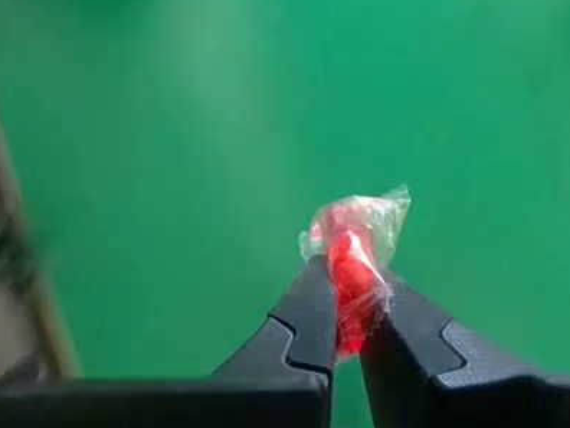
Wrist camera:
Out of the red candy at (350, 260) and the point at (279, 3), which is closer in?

the red candy at (350, 260)

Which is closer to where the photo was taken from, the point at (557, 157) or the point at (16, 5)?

the point at (557, 157)

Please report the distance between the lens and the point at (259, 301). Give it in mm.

about 329 millimeters

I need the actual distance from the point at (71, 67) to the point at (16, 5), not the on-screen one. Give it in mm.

about 81 millimeters

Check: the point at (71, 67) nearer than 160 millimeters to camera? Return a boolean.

false

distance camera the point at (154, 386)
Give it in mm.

about 36 millimeters

